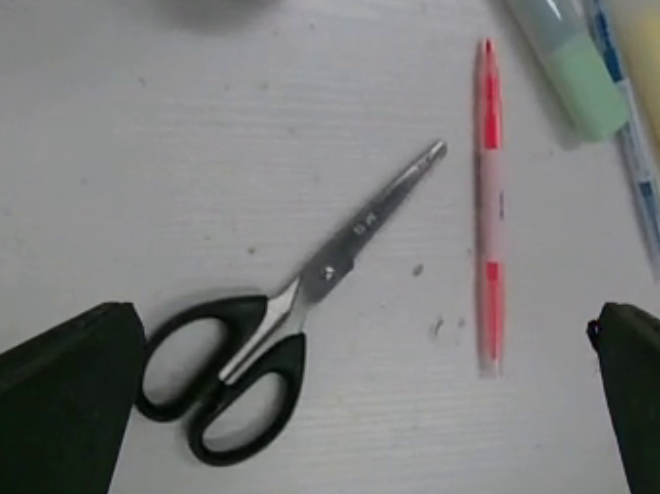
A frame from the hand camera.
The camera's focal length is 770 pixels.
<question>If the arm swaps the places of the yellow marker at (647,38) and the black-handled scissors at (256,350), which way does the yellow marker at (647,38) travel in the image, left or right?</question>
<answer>left</answer>
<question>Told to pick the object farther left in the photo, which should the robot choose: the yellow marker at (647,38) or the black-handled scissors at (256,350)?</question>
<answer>the black-handled scissors</answer>
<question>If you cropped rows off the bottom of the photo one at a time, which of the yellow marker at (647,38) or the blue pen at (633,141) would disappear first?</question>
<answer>the blue pen</answer>
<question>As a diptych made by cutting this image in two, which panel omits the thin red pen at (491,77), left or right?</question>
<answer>left</answer>
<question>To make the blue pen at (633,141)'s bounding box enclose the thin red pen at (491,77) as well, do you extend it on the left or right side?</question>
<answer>left</answer>
